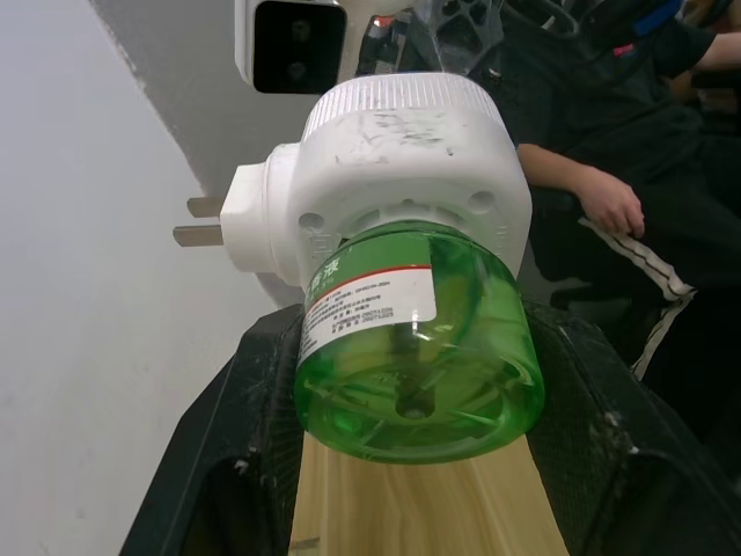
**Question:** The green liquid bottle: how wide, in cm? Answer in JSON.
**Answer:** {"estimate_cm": 3.6}

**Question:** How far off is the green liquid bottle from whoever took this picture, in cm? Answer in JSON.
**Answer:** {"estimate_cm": 6.7}

